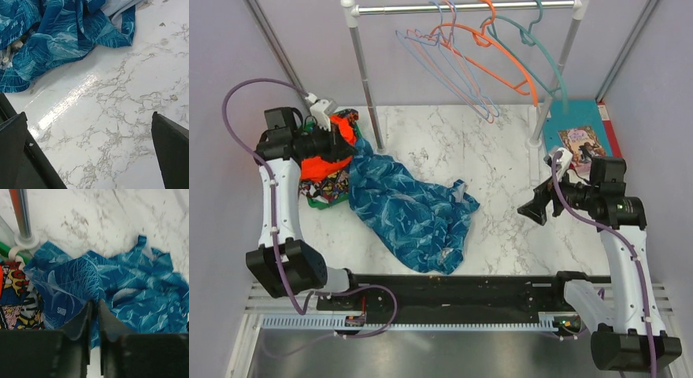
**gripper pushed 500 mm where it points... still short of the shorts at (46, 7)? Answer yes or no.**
No.

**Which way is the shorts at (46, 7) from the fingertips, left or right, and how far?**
That's 69 mm to the left.

